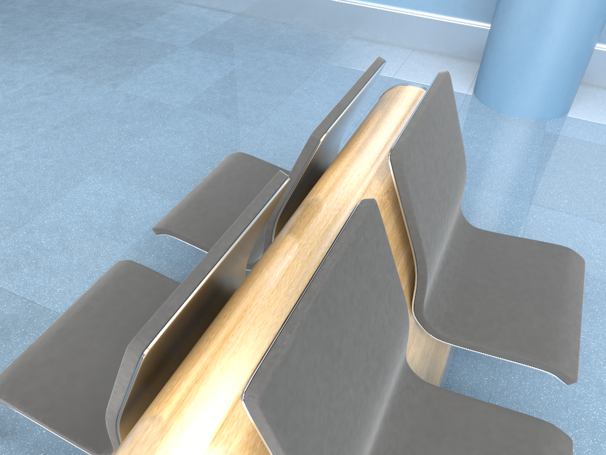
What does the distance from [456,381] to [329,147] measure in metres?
0.89

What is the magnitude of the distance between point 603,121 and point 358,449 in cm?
293

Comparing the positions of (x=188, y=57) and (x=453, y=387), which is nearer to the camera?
(x=453, y=387)

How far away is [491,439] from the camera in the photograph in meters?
1.18

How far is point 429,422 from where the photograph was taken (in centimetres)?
122

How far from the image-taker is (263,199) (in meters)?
1.01

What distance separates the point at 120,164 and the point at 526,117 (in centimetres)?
231

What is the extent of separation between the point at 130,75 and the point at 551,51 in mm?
2501

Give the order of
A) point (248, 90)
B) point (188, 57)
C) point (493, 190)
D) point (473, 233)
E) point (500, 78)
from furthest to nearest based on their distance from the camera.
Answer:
point (188, 57), point (248, 90), point (500, 78), point (493, 190), point (473, 233)

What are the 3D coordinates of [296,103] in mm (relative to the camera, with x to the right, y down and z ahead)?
(-41, -746, 3157)

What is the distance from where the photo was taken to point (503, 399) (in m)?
1.70

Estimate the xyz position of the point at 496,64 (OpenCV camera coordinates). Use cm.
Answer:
(113, -95, 305)

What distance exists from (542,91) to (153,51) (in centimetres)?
254

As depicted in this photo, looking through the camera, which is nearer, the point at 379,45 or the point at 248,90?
the point at 248,90

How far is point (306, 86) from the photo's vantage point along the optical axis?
333cm

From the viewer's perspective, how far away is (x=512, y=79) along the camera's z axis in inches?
118

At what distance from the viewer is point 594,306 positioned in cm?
202

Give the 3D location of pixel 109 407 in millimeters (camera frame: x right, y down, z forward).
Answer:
(-343, 320, 932)

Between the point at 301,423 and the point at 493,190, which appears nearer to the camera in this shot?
the point at 301,423

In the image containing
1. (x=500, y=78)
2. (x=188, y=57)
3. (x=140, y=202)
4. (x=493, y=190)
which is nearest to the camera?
(x=140, y=202)

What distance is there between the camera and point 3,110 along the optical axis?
2.98m

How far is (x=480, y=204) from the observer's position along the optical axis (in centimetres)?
248

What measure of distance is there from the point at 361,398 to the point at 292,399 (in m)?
0.24
